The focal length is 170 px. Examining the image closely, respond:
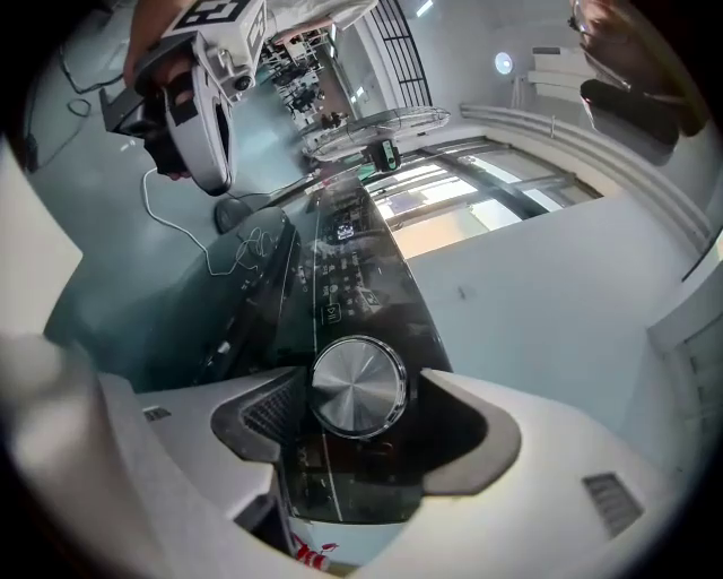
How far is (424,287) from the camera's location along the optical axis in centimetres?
100.8

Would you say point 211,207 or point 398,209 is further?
point 398,209

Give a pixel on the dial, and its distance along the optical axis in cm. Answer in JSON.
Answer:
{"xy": [357, 388], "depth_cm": 8.7}

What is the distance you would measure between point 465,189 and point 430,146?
2.573 metres

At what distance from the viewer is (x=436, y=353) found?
10.7cm

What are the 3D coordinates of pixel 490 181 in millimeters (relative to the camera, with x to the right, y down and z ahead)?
(1796, -1483, 1818)

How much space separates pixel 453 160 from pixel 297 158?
2.900 metres

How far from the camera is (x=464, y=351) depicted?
0.733 meters

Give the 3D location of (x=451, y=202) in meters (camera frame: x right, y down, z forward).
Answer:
(1.133, -1.078, 1.898)

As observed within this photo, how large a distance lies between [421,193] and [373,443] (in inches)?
108.28

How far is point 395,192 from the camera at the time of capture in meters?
2.465

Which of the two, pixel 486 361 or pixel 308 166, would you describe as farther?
pixel 308 166

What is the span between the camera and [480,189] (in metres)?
1.880

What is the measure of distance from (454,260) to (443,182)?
6.643 feet

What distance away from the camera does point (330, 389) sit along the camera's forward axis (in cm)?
9.0

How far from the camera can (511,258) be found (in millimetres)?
888

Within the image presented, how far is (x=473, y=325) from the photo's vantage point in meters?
0.783

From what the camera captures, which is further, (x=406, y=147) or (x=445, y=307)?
(x=406, y=147)
